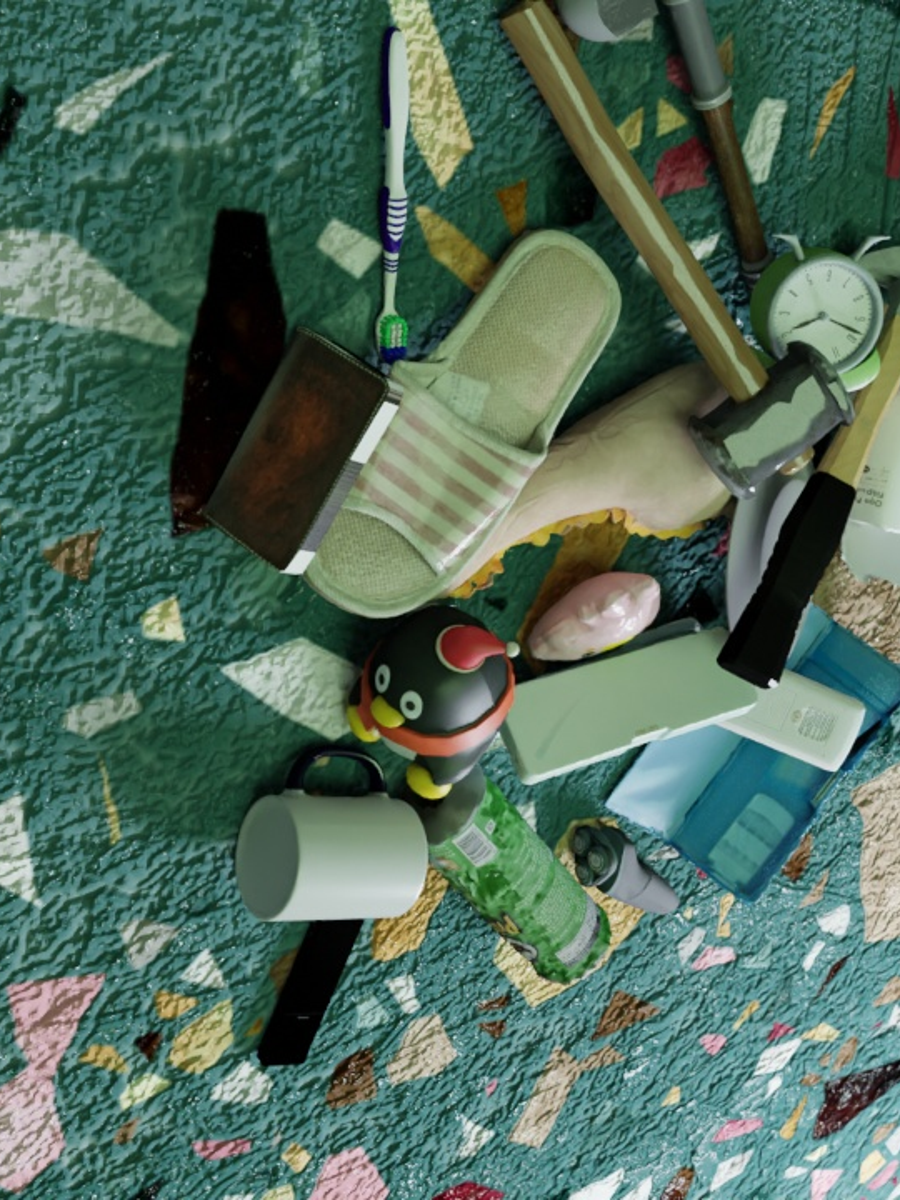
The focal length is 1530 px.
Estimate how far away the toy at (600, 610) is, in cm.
104.6
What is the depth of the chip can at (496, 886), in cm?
110.4
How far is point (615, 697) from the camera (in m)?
1.05
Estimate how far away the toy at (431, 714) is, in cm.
95.8
